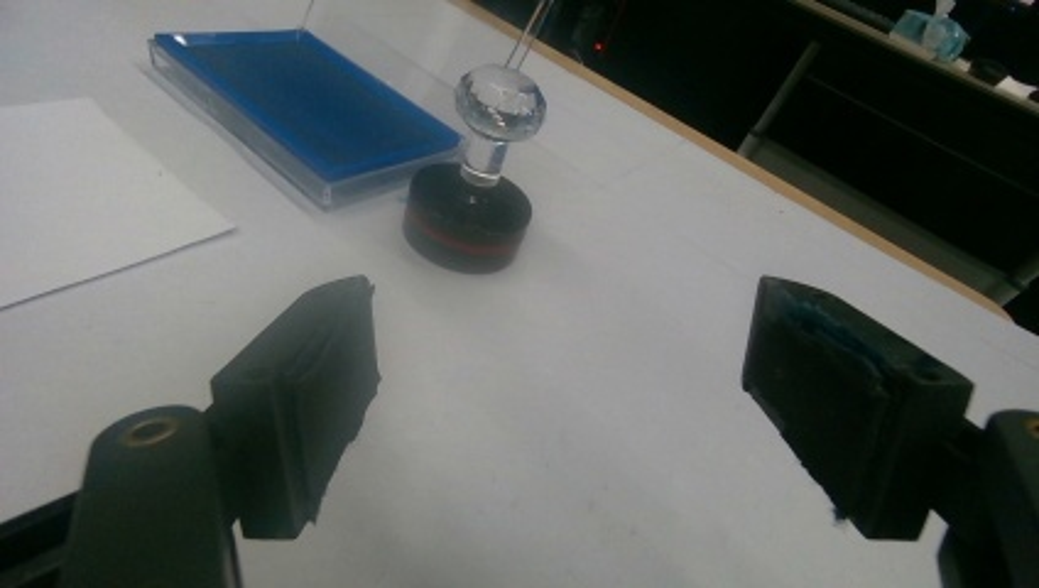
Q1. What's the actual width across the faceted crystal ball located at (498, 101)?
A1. 3.2 centimetres

